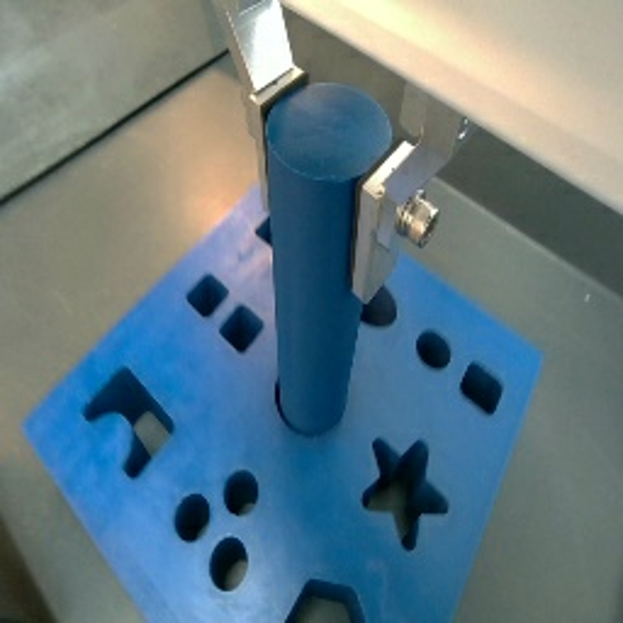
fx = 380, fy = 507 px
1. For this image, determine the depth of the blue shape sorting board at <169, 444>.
About 0.212 metres.
